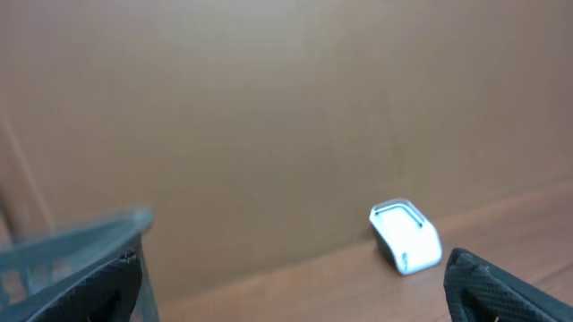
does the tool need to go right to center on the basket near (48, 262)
nope
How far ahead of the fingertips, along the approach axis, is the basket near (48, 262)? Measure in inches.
7.6 in
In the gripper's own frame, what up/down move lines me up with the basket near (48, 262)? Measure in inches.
down: 7.7 in
